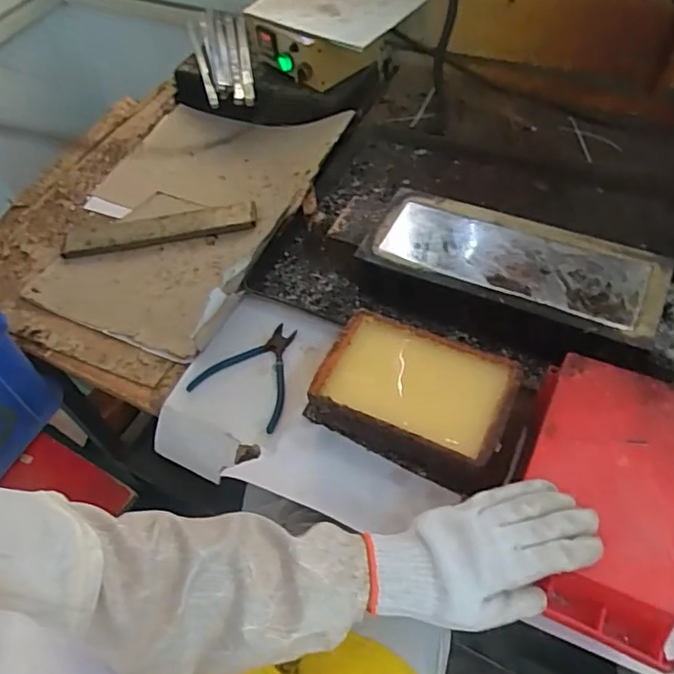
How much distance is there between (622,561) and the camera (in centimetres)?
47.7

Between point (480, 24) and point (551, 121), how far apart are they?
0.705 ft

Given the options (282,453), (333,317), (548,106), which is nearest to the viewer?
(282,453)

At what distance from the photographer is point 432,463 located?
24.69 inches

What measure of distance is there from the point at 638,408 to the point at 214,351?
0.490 metres

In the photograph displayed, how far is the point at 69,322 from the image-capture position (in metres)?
0.866

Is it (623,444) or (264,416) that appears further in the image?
(264,416)

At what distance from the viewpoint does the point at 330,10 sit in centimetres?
101.9

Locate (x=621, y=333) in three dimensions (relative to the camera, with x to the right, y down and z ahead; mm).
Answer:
(305, -4, 648)

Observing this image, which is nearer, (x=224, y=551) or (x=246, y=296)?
(x=224, y=551)

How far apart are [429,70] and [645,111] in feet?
1.299

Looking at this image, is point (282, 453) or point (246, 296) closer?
point (282, 453)

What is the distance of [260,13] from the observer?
3.374 ft

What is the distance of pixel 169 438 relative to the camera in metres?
0.730

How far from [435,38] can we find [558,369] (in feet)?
2.555

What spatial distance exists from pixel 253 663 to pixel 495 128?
0.842m

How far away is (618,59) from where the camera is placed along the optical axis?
1010 millimetres

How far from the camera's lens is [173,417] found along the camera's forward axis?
0.732 m

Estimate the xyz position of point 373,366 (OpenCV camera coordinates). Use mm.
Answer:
(41, 33, 673)

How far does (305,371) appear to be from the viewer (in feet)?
2.463

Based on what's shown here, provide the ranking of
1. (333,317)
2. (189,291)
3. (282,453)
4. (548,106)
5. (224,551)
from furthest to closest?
(548,106), (189,291), (333,317), (282,453), (224,551)

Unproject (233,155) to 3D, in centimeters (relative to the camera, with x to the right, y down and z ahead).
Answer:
(-18.4, -32.4, 107.5)

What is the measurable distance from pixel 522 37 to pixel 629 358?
2.273ft
